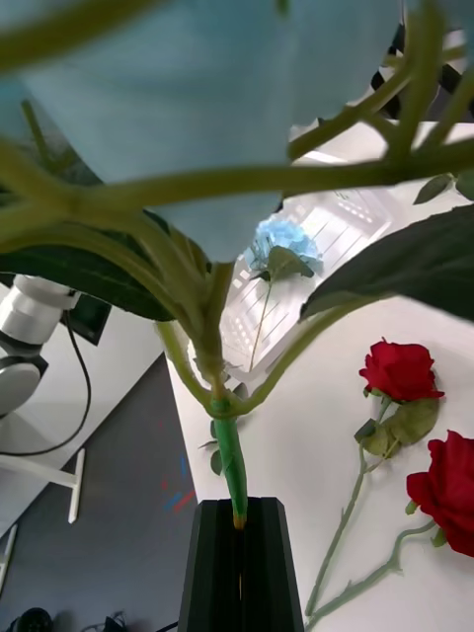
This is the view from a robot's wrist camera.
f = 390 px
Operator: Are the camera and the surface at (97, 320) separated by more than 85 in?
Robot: no
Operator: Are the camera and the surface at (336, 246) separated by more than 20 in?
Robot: yes
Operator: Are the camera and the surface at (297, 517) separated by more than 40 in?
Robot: no
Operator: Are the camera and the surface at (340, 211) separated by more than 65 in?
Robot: no
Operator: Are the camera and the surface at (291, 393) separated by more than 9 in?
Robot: yes
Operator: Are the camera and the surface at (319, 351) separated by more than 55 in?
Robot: no
